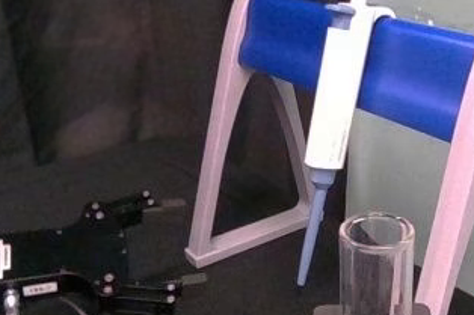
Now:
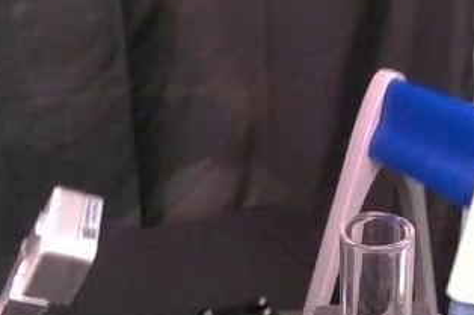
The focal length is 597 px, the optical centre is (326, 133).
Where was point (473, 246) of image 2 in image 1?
[321, 119]
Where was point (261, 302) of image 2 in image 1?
[145, 194]
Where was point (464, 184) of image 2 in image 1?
[315, 72]
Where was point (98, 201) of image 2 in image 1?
out of view
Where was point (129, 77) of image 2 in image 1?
[5, 15]
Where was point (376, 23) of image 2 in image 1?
out of view
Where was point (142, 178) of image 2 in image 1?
[31, 116]
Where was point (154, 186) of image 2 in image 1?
[45, 123]
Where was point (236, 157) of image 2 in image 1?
[126, 91]
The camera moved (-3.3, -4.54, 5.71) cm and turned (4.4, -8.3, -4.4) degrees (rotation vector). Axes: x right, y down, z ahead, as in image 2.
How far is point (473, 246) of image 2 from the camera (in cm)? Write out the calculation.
Same point in image 1: (321, 119)
Lens distortion: small
Corrected for the turn = (321, 119) rotated by (-4.4, 8.3, 4.4) degrees = (407, 168)
Shift in y = 168 - 246 = -78 px
Pixels from centre = 168 - 133 = 35 px
Depth = (focal length · move down - pixels from centre · move ahead) / shift = (597 · (-4.54) - 35 · 5.71) / (-78) = (-2710.38 - 199.85) / (-78) = -2910.23 / (-78) = 37.3 cm
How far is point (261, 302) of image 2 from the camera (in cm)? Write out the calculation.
Same point in image 1: (145, 194)
Lens distortion: small
Corrected for the turn = (145, 194) rotated by (-4.4, 8.3, 4.4) degrees = (229, 227)
Shift in y = 227 - 302 = -75 px
Pixels from centre = 227 - 133 = 94 px
Depth = (focal length · move down - pixels from centre · move ahead) / shift = (597 · (-4.54) - 94 · 5.71) / (-75) = (-2710.38 - 536.74) / (-75) = -3247.12 / (-75) = 43.3 cm
